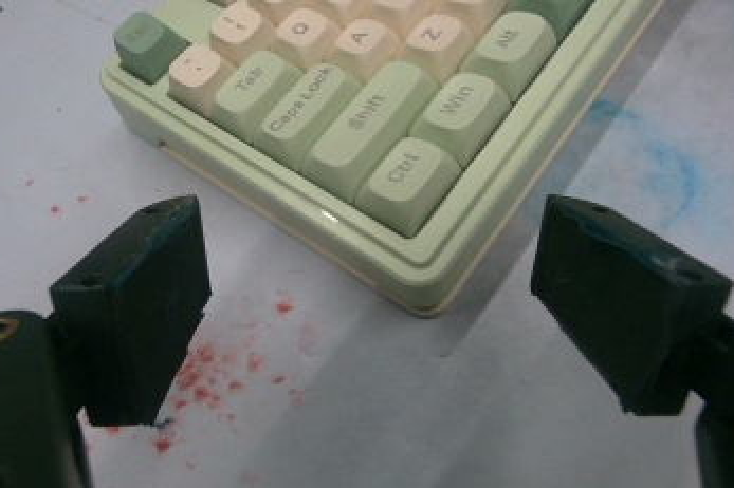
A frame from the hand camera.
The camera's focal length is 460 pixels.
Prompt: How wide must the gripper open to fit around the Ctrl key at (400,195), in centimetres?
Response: 1.7 cm.

